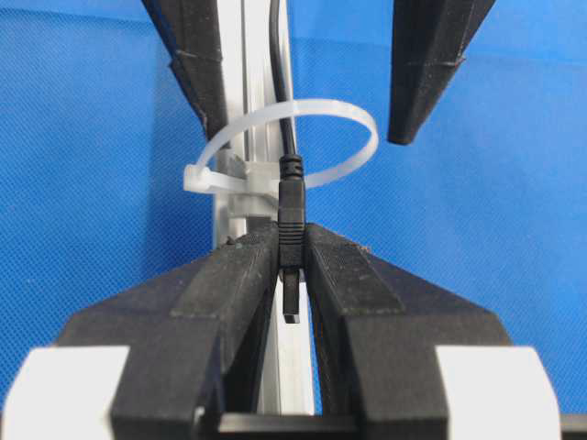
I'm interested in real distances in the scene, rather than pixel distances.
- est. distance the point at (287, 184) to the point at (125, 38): 13 cm.
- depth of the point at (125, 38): 25 cm.
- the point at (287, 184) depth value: 16 cm.
